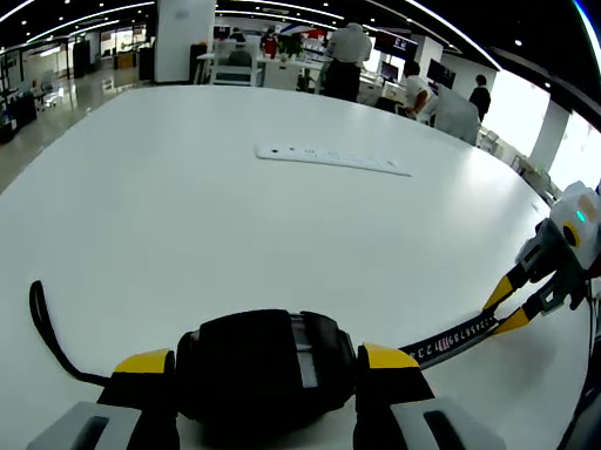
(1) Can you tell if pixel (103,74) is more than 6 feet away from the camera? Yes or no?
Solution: Yes.
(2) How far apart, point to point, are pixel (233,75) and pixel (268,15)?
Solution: The direct distance between pixel (233,75) and pixel (268,15) works out to 14.6 feet.
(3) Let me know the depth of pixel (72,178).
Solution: Pixel (72,178) appears at a camera distance of 0.8 feet.
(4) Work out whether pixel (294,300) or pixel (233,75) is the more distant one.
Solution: Of the pair pixel (294,300) and pixel (233,75), the one farther out is pixel (233,75).
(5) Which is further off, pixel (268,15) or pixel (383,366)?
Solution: Of pixel (268,15) and pixel (383,366), the more distant from the viewpoint is pixel (268,15).
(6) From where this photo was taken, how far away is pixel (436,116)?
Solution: Pixel (436,116) is at a depth of 3.9 feet.
